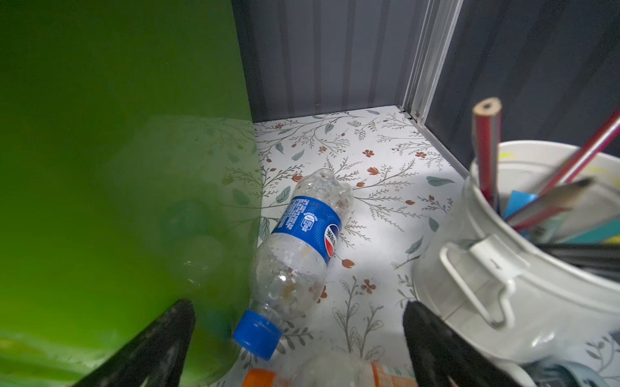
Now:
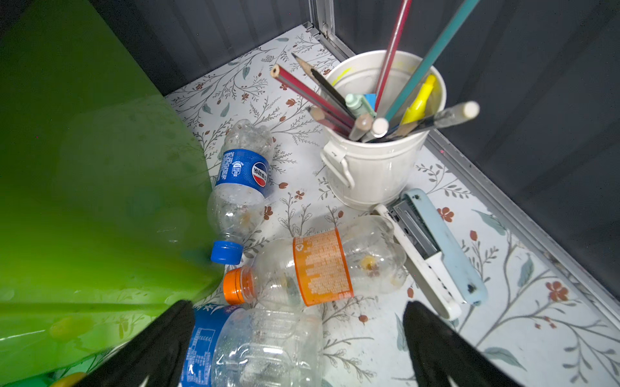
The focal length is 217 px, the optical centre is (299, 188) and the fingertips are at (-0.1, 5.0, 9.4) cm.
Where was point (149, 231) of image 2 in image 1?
[172, 259]
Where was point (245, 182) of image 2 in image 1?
[313, 244]
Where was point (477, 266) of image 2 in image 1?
out of view
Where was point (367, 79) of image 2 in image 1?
[523, 175]
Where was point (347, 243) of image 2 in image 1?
out of view
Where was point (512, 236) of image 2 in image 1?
out of view
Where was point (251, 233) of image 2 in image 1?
[293, 315]
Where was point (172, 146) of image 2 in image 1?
[230, 169]
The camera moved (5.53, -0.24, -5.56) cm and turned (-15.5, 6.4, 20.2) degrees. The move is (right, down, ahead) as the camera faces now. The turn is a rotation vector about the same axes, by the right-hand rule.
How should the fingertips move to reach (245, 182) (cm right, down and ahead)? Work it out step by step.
Same point in image 1: (313, 244)
Lens distortion: small
Without the rotation = (313, 244) rotated by (15.5, -6.4, -20.2) degrees = (297, 181)
Shift in x = 297 − 245 = 52 px
Pixels from centre = 297 − 299 = -2 px
Depth = (focal length × move right − pixels from centre × move ahead) / shift = (217 × 5.53 − (-2) × (-5.56)) / 52 = (1200.01 − 11.12) / 52 = 1188.89 / 52 = 22.9 cm
Right of the camera = (x − centre x) × depth / focal length = (245 − 299) × 22.9 / 217 = -5.7 cm
Down from the camera = (y − centre y) × depth / focal length = (182 − 188) × 22.9 / 217 = -0.6 cm
From the fingertips = (right, down, depth) − fingertips = (-5.7, -0.6, 22.9) − (-0.1, 5.0, 9.4) = (-5.6, -5.6, 13.5) cm
If I closed now, would that point be between the fingertips? no
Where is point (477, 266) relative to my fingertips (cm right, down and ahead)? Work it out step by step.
Same point in image 1: out of view, so can't triangulate
Depth by eye ≈ 20.1 cm
Right of the camera ≈ 16.5 cm
Down from the camera ≈ 6.8 cm
From the fingertips = (right, down, depth) − fingertips = (16.5, 6.8, 20.1) − (-0.1, 5.0, 9.4) = (16.6, 1.8, 10.7) cm
If I closed now, would that point be between the fingertips? no
